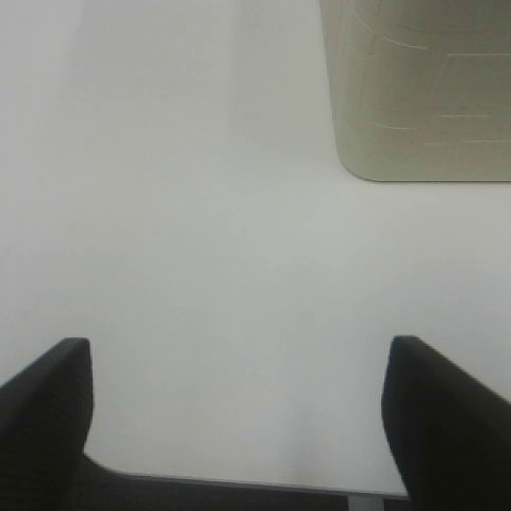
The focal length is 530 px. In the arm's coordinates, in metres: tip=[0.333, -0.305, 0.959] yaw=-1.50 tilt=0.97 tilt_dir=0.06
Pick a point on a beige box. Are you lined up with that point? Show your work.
Beige box: at (450, 96)
Spot straight below the gripper: below the image
Error right in the image ≈ 0.135 m
Error up in the image ≈ 0.213 m
Image right, in the arm's axes = (cos(yaw), sin(yaw)) = (cos(-1.50), sin(-1.50)) = (0.071, -0.997)
Image up, in the arm's axes = (-sin(yaw), cos(yaw)) = (0.997, 0.071)
Move = error right × image right + error up × image up = 0.135 × (0.071, -0.997) + 0.213 × (0.997, 0.071) = (0.222, -0.119) m
Target = tip + move = (0.333, -0.305) + (0.222, -0.119) = (0.555, -0.424) m
Length of the move = √(0.222² + (-0.119)²) = 0.252 m
Lined up (within 0.02 m)? 0.252 ≥ 0.02, so no
